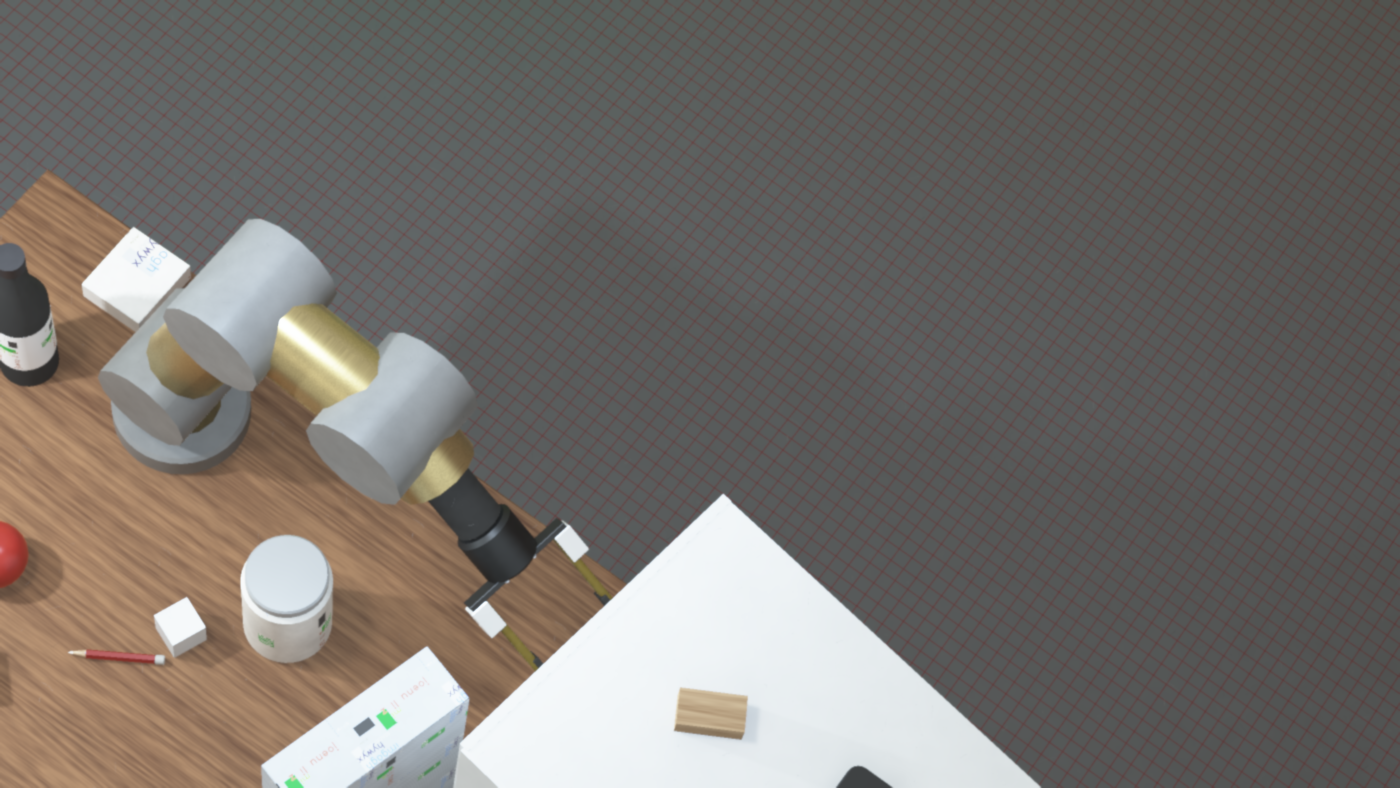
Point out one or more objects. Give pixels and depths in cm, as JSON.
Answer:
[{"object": "bottle", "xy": [24, 322], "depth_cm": 289.4}, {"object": "jar", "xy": [287, 599], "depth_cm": 281.6}]

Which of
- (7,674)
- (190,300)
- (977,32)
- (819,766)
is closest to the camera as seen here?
(819,766)

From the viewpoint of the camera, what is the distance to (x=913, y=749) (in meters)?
2.44

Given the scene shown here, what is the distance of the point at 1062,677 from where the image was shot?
400.7 cm

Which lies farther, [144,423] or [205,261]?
[205,261]

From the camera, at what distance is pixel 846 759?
2428 millimetres

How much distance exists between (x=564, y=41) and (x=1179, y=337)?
979 millimetres

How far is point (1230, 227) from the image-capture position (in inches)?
170.32

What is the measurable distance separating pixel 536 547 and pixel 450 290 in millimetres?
1420

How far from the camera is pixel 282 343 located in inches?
103.93

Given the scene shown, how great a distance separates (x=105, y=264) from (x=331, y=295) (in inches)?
18.28

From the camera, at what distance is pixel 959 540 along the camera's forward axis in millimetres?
4071

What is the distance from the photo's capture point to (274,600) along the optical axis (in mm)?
2814

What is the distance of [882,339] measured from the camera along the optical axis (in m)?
4.18

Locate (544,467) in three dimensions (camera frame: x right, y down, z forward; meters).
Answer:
(-0.210, 0.099, 4.043)

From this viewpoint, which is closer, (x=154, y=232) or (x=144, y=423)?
(x=144, y=423)

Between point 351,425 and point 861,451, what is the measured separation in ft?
5.18

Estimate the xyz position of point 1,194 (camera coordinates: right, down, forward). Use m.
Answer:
(-0.962, -0.275, 4.114)
